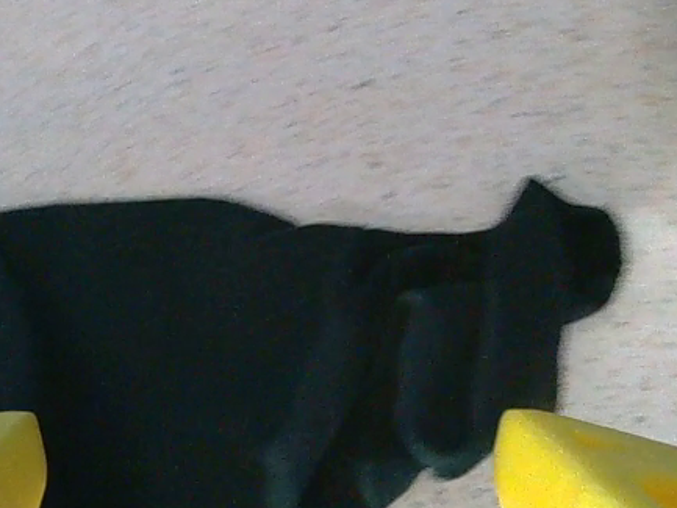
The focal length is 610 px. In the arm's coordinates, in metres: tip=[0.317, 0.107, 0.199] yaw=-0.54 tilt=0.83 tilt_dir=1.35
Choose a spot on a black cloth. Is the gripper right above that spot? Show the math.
Black cloth: at (241, 377)
Where the gripper would land: (393, 428)
Error right in the image ≈ -0.063 m
Error up in the image ≈ 0.020 m
Image right, in the arm's axes = (cos(yaw), sin(yaw)) = (cos(-0.54), sin(-0.54)) = (0.858, -0.514)
Image up, in the arm's axes = (-sin(yaw), cos(yaw)) = (0.514, 0.858)
Move = error right × image right + error up × image up = -0.063 × (0.858, -0.514) + 0.020 × (0.514, 0.858) = (-0.044, 0.050) m
Target = tip + move = (0.317, 0.107) + (-0.044, 0.050) = (0.273, 0.157) m
Distance to move = √((-0.044)² + 0.050²) = 0.067 m
Lined up (within 0.02 m)? 0.067 ≥ 0.02, so no
